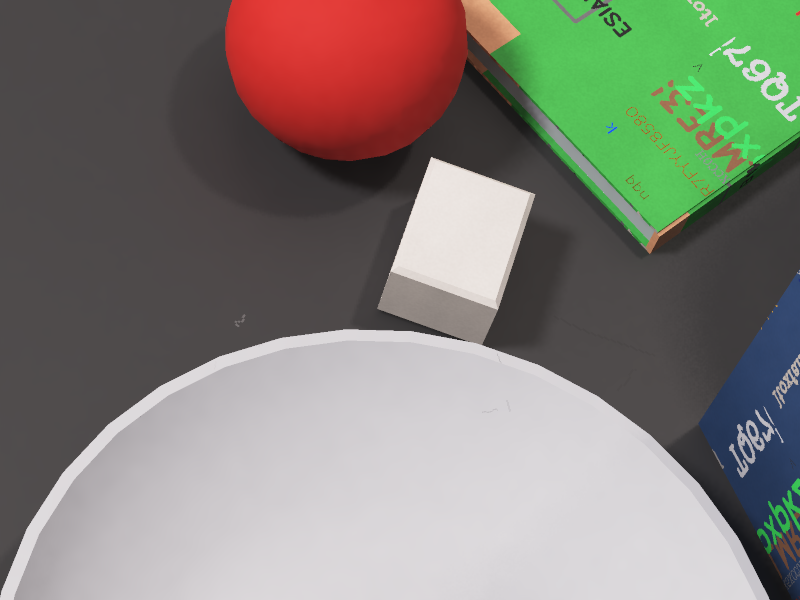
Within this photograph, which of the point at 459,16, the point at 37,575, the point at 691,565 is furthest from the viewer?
the point at 459,16

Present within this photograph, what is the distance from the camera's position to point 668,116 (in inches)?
26.65

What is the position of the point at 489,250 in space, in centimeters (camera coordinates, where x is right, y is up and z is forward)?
(2.3, 1.2, 63.2)

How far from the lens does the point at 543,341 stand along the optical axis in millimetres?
649

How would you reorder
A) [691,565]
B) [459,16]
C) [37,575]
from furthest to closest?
[459,16] > [691,565] > [37,575]

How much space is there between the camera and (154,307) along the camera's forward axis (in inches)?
24.91

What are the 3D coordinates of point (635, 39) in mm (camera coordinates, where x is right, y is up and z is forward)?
(65, 71, 687)

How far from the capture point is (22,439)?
1.998ft

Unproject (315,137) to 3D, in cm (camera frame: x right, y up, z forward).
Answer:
(-2.1, 4.1, 63.2)

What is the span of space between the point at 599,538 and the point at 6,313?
0.16m

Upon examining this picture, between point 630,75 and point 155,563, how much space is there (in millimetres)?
195

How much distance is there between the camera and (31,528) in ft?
1.85

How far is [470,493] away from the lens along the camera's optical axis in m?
0.61

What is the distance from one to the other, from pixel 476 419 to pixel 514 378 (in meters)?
0.01

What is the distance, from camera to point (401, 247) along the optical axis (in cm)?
62.9

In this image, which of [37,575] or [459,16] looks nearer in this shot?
[37,575]

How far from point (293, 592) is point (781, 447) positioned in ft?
0.40

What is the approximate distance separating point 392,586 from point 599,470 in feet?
0.19

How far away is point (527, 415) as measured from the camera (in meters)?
0.61

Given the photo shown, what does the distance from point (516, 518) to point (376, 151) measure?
10.2 centimetres

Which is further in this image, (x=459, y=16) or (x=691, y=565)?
(x=459, y=16)

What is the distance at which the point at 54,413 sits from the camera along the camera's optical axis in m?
0.61
